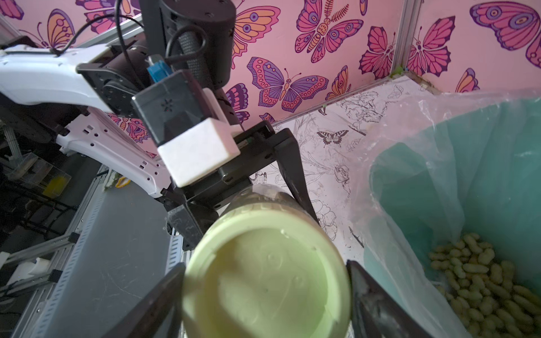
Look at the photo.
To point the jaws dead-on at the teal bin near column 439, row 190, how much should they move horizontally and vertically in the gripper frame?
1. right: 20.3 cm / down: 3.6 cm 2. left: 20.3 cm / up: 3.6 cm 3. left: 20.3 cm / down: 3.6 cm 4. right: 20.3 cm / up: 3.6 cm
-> 1
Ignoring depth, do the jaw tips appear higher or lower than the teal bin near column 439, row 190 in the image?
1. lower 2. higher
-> 1
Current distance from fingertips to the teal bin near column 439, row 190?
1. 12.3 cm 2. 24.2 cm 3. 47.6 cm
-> 2
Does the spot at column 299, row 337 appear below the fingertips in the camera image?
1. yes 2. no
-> 1
